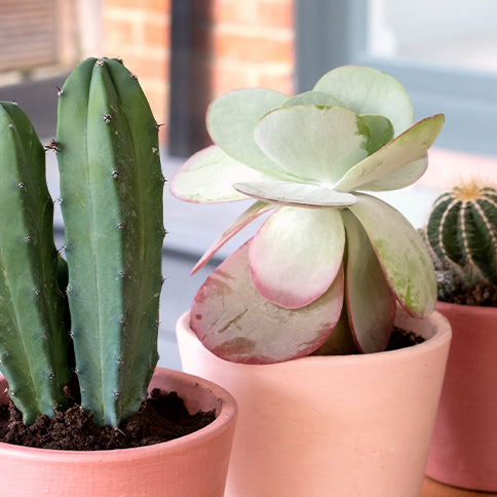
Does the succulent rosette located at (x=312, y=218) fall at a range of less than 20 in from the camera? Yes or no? No.
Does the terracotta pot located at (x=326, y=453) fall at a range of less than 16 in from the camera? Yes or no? No.
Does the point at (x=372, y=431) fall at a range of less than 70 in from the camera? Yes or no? Yes.
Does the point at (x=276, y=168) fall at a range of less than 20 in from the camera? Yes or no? No.
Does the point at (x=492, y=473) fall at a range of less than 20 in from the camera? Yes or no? No.
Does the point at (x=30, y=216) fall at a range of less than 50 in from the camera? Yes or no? Yes.
